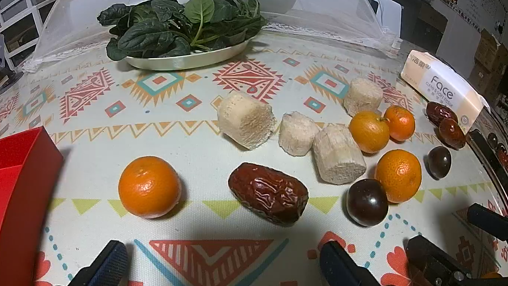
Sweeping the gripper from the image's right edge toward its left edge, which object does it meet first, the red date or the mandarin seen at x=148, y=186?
the red date
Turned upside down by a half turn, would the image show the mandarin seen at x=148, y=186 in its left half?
no
